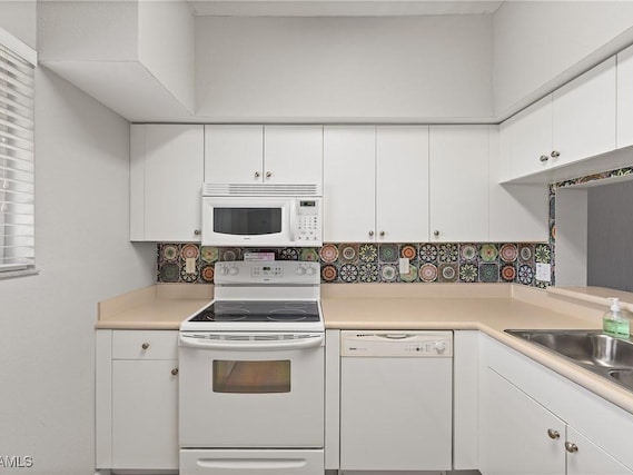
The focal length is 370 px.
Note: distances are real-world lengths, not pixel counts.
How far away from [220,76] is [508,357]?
202 centimetres

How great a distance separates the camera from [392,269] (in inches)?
98.3

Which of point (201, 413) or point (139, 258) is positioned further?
point (139, 258)

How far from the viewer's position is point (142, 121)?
2.17 metres

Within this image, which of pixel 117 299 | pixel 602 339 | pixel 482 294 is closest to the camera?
pixel 602 339

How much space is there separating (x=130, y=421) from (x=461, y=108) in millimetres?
2417

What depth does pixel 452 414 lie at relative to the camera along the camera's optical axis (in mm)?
1819

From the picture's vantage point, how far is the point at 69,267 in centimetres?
162

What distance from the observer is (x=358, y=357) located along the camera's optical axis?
1.81 metres

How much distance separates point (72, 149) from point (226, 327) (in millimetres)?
1060

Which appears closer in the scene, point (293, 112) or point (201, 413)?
point (201, 413)

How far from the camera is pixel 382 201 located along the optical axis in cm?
221

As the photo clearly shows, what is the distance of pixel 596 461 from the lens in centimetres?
107

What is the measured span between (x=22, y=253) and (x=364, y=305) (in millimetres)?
1681

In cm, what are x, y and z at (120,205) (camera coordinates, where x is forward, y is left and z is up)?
(207, 110, 18)

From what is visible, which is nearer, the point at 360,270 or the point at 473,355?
the point at 473,355

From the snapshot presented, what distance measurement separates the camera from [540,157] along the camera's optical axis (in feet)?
5.95

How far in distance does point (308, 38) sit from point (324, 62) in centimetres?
17

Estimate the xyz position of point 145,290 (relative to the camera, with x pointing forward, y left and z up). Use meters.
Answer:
(2.31, 1.07, -0.33)

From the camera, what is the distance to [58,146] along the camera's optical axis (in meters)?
1.55

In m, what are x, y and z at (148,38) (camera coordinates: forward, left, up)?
(1.53, 0.70, 0.83)

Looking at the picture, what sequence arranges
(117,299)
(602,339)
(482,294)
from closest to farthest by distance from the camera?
(602,339) → (117,299) → (482,294)

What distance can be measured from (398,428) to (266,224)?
49.6 inches
